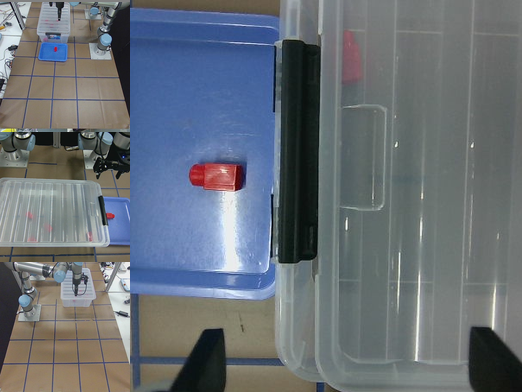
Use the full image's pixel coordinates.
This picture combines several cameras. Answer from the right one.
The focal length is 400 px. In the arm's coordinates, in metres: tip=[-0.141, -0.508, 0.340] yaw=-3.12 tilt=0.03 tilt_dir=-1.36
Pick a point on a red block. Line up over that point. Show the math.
Red block: pixel (217, 176)
Where the gripper would land: (330, 213)
Offset right in the image ≈ -0.132 m
Offset up in the image ≈ 0.050 m
Image right, in the arm's axes = (cos(yaw), sin(yaw)) = (cos(-3.12), sin(-3.12)) = (-1.000, -0.022)
Image up, in the arm's axes = (-sin(yaw), cos(yaw)) = (0.022, -1.000)
Move = offset right × image right + offset up × image up = -0.132 × (-1.000, -0.022) + 0.050 × (0.022, -1.000) = (0.133, -0.047) m
Target = tip + move = (-0.141, -0.508) + (0.133, -0.047) = (-0.008, -0.555) m
Distance to move = √(0.133² + (-0.047)²) = 0.141 m
Lined up to begin with (within 0.02 m)? 0.141 ≥ 0.02, so no
